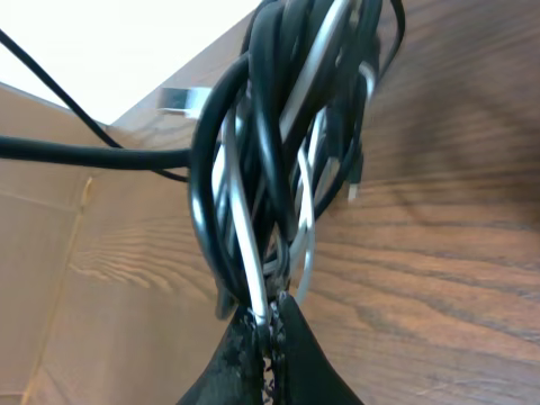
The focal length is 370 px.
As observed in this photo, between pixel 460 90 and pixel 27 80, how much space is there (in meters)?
0.818

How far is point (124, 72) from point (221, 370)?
0.681 metres

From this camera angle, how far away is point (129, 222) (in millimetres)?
566

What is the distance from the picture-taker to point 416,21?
0.254 meters

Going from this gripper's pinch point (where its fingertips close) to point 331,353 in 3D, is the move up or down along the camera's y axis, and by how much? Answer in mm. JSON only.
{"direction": "down", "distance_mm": 60}

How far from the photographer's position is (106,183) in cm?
72.9

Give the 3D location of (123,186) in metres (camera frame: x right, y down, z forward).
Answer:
(-0.262, -0.029, 0.644)

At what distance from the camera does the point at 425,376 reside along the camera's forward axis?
18.4cm

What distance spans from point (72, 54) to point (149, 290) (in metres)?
0.440

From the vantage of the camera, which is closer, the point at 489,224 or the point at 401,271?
the point at 489,224

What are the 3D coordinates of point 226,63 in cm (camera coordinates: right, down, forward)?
(-5.6, -17.8, 46.6)

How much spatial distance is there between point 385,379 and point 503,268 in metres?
0.084

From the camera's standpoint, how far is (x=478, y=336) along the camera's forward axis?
17.2cm

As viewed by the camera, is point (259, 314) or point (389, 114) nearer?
point (259, 314)

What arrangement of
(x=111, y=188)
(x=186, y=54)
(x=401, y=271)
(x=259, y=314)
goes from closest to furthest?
(x=259, y=314) < (x=401, y=271) < (x=186, y=54) < (x=111, y=188)

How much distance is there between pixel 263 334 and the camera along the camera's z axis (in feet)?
0.241

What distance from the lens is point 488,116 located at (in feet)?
0.651

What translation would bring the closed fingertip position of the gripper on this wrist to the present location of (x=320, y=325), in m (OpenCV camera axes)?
(0.036, 0.047, 0.146)

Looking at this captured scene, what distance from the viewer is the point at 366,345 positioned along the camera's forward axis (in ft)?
0.698

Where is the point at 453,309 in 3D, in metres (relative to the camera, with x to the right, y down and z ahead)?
(0.091, 0.054, 0.183)

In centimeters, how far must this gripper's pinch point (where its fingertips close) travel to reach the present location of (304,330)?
2.3

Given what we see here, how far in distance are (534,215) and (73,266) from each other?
2.593 feet

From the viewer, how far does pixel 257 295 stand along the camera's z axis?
8.5 centimetres

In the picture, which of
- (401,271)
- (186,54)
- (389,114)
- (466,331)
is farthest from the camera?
(186,54)

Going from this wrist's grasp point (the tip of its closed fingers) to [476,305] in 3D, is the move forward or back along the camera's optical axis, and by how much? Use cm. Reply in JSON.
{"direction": "forward", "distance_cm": 8.2}

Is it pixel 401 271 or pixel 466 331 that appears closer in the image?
pixel 466 331

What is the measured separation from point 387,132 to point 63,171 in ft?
2.543
